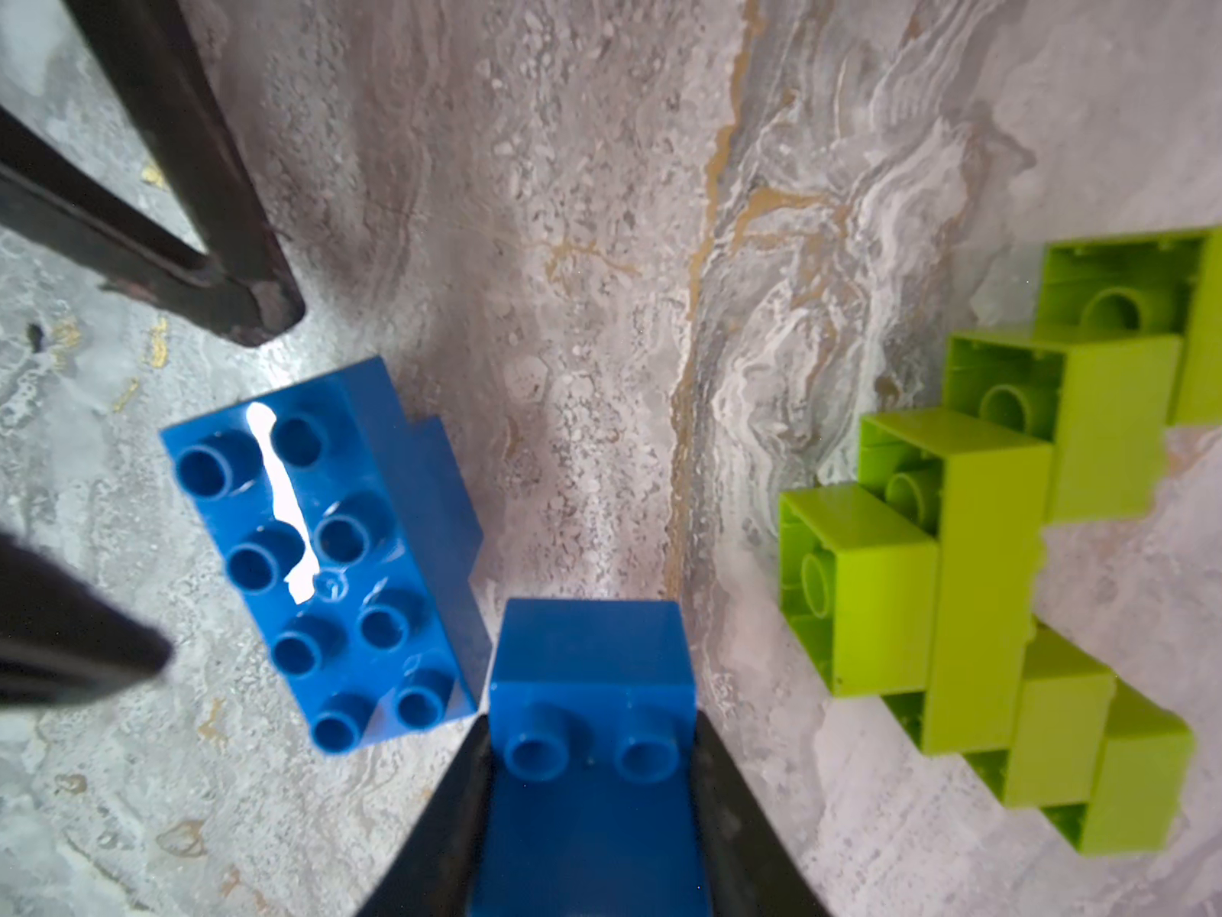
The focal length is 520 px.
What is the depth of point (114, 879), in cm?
15.8
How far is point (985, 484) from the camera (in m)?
0.094
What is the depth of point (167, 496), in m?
0.125
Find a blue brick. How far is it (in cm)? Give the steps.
Position in the image: (325, 488)
Edge pixels: (286, 388), (411, 731)
Span in the image = √((411 − 286)² + (731 − 388)²) = 365 px
True span ≈ 5.9 cm
Depth = focal length × true span / span in the image = 520 × 5.9 / 365 = 8.4 cm
